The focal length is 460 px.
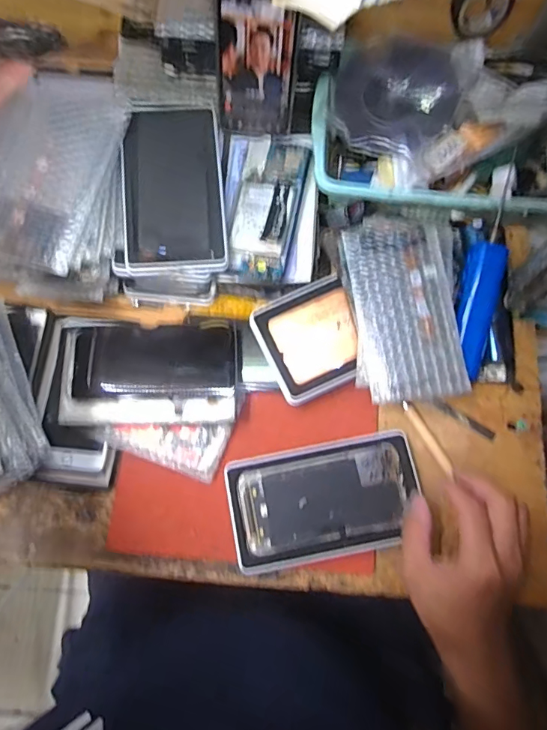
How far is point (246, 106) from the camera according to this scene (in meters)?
0.480

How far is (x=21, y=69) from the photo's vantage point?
0.404 m

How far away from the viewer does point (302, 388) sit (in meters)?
0.453

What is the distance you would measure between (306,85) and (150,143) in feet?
0.580

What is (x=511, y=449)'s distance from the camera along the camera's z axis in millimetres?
466

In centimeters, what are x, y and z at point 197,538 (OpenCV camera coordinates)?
(-7.3, 16.6, 44.4)

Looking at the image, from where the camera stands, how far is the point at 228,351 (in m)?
0.465

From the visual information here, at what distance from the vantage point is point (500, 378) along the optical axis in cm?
48.7

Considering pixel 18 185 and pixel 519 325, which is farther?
pixel 519 325

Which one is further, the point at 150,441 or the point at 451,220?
the point at 451,220

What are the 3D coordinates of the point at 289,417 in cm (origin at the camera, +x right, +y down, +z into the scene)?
(1.6, 5.3, 47.5)

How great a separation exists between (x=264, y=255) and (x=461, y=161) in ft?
0.739

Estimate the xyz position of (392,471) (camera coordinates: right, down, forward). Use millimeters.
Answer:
(115, 103, 449)

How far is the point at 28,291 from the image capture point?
494mm

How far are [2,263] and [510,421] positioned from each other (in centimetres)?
53.0

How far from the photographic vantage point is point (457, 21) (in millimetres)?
462

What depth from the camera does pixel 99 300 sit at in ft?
1.596

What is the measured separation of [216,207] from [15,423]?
0.929 ft

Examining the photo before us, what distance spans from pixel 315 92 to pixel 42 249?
0.325m

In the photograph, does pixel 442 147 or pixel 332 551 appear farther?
pixel 442 147

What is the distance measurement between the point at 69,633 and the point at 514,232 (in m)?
0.732
